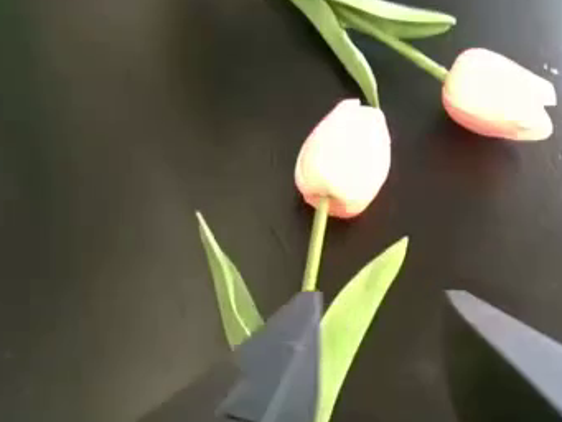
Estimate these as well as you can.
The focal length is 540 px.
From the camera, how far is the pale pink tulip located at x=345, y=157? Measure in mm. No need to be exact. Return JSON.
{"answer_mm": 194}
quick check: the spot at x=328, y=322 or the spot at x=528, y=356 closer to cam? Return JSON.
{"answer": "spot at x=528, y=356"}
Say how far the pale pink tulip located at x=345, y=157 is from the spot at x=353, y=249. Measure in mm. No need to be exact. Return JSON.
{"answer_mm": 36}
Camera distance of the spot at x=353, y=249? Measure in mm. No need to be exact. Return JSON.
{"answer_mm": 204}
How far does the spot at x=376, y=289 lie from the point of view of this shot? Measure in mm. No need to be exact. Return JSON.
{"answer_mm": 192}
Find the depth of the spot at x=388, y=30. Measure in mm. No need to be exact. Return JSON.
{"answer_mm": 241}
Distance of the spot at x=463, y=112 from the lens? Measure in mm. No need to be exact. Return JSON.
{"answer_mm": 218}
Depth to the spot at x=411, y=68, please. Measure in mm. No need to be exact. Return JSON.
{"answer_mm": 250}
